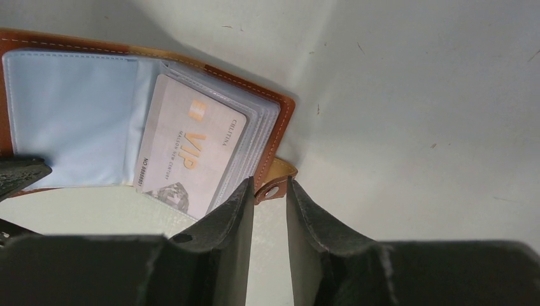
Prompt: Which half of the photo would a careless crop have to discard to lose the part of the card holder at (17, 39), left or right?
Response: left

Prompt: Suppose the planner flips the frame vertically. Which side, right or left, holds the card holder at (17, 39)?
Response: left

